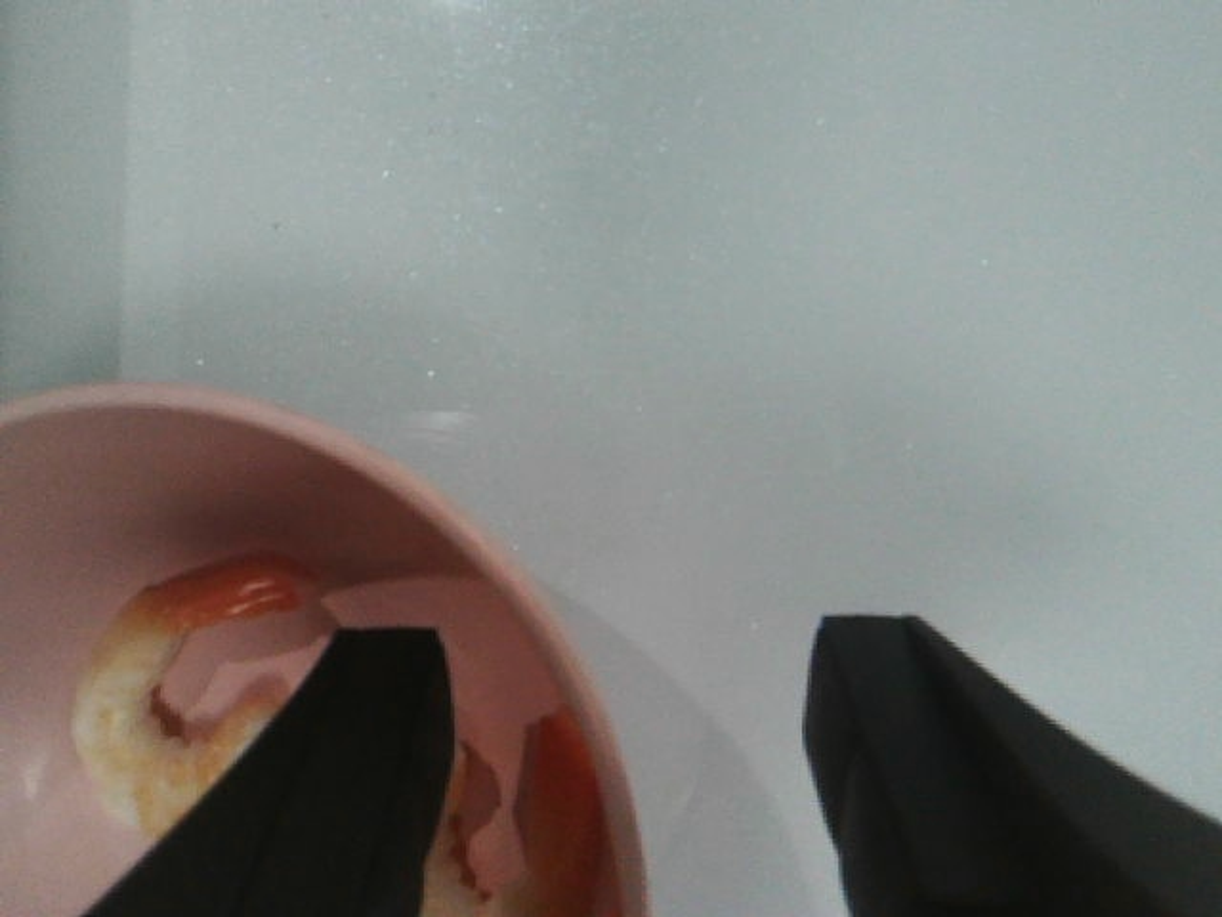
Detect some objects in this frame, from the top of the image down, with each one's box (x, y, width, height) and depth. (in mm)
pink bowl: [0, 384, 647, 533], 138 mm
orange shrimp: [73, 556, 236, 281], 159 mm

